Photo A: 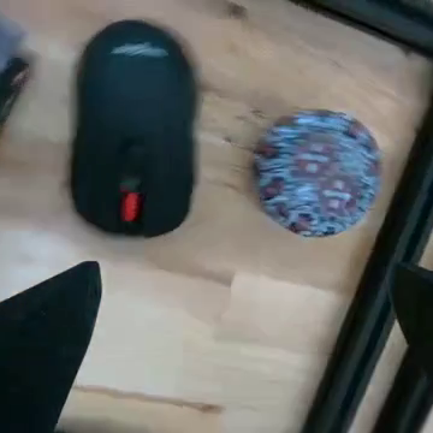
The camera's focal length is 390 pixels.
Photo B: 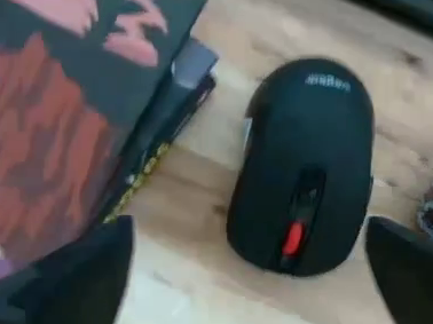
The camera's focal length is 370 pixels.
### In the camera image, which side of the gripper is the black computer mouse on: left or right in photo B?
Right.

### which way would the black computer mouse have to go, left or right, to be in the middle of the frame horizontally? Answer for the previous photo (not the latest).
Right.

